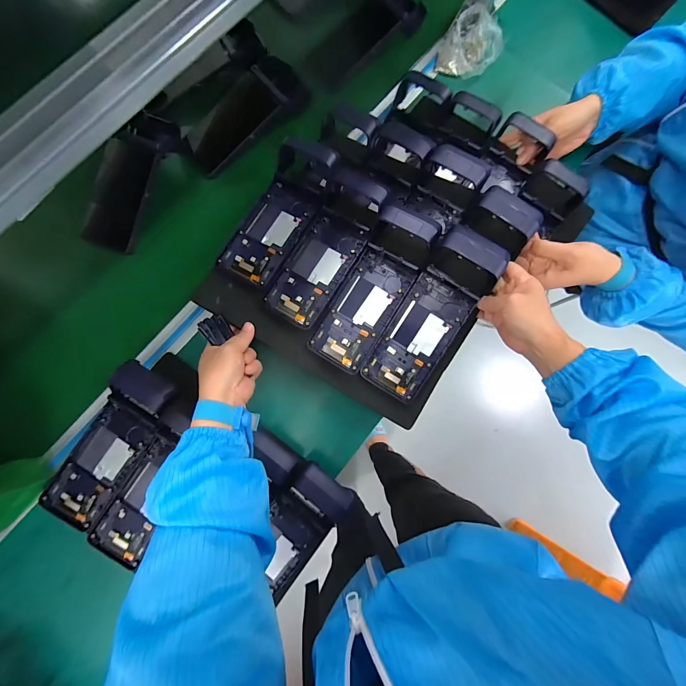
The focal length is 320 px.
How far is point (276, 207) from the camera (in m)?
0.42
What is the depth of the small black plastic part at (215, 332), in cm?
40.8
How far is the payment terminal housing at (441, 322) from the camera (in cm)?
41.3
